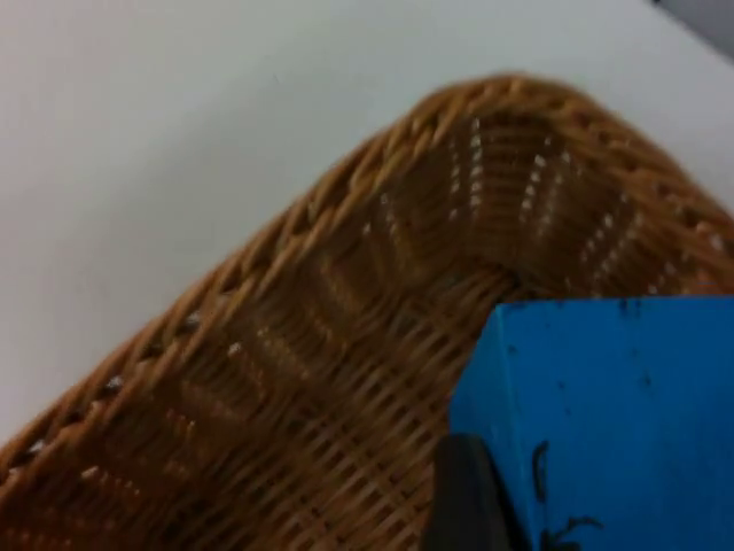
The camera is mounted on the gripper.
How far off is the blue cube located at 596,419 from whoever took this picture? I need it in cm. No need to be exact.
Depth: 9 centimeters.
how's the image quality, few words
Soft and blurry, dim inside the container.
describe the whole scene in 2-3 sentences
A brown woven wicker basket sits on a plain pale surface, seen close up from above. A bright blue block with dark marks on it is at the lower right, over the basket, with a dark object partly visible next to it at the bottom edge. No other items can be seen in the visible part of the basket.
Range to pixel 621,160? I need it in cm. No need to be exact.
Approximately 19 centimeters.
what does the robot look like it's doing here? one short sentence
It looks like it's moving a block into or out of a container.
